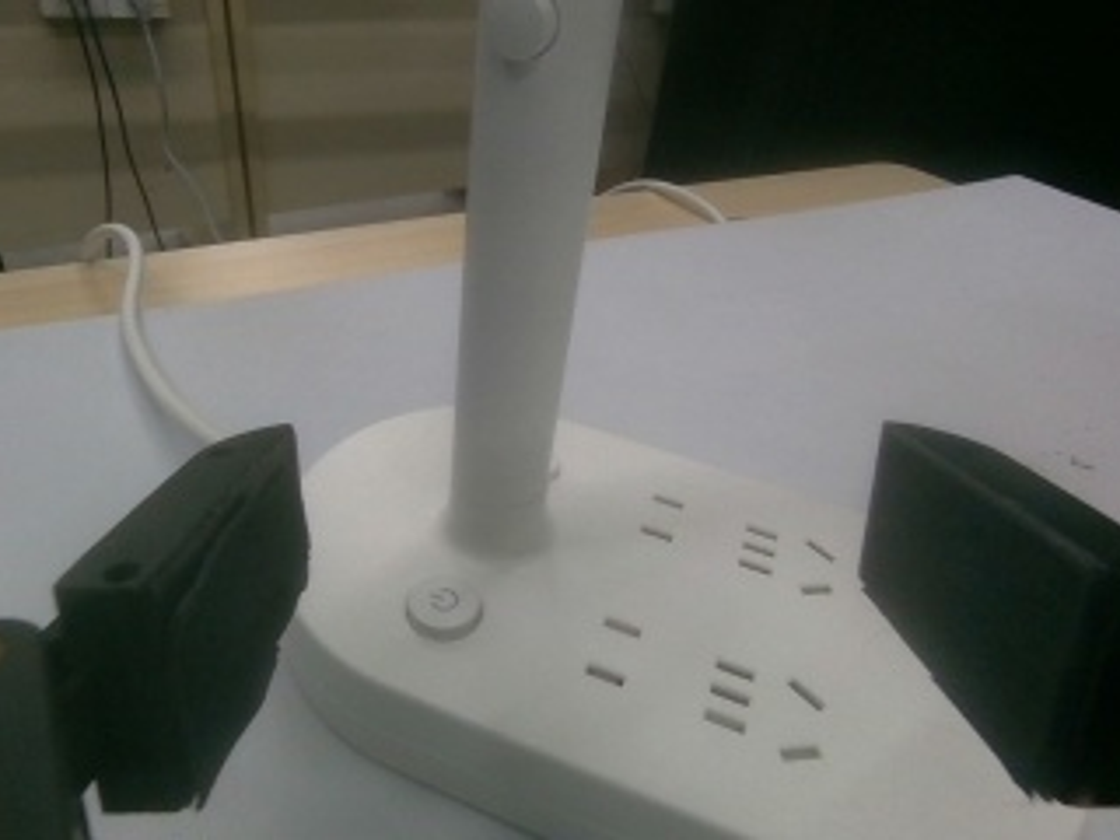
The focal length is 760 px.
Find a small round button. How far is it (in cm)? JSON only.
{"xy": [446, 607], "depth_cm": 15.9}
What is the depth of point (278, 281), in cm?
37.3
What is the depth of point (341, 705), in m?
0.158
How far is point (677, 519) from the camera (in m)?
0.189
